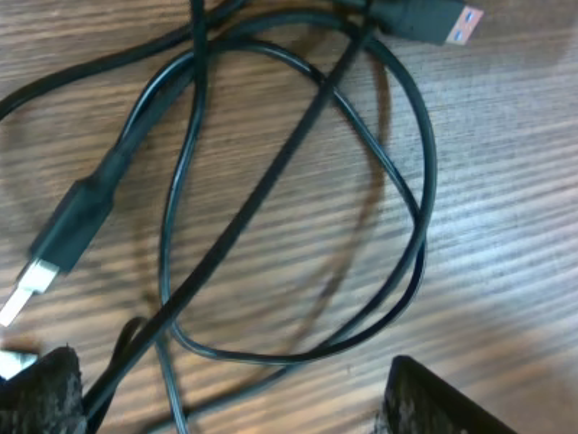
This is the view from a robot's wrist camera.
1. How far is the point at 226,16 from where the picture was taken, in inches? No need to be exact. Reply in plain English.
The depth of the point at 226,16 is 5 inches.
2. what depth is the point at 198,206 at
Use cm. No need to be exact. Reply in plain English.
Measured from the camera, the point at 198,206 is 14 centimetres away.
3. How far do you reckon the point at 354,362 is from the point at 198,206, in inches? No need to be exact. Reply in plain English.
The estimated distance from the point at 198,206 to the point at 354,362 is 4 inches.
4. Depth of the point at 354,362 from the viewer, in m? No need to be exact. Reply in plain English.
In camera coordinates, the point at 354,362 has a depth of 0.20 metres.
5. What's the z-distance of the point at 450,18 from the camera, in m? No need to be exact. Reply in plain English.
The point at 450,18 has a depth from the camera of 0.15 metres.
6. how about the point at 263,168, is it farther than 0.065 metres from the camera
yes
